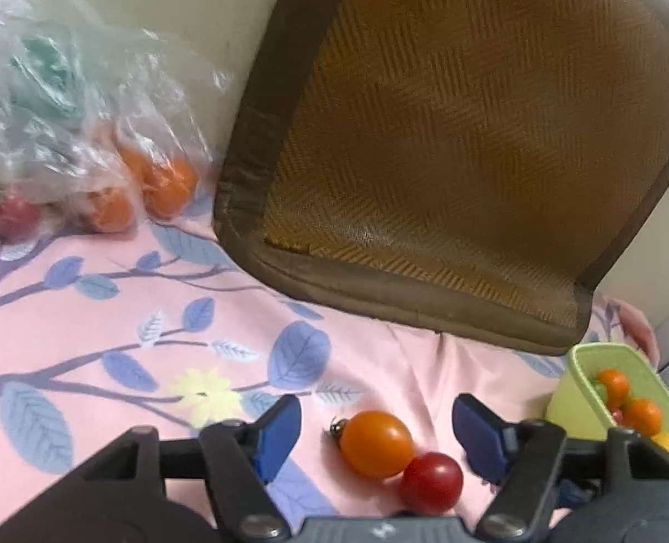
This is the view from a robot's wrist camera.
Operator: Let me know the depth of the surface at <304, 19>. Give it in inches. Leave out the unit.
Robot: 8.7
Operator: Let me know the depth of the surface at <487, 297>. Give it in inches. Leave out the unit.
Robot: 13.0
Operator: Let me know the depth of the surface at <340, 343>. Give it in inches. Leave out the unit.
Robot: 8.8
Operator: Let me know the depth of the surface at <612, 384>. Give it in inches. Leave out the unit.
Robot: 11.0
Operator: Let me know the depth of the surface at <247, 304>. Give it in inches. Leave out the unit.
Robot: 8.8
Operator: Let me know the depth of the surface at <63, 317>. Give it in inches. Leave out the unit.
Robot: 6.4
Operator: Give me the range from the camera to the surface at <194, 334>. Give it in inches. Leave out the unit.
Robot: 7.6
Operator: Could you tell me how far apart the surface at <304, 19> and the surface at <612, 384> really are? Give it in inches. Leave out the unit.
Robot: 14.3
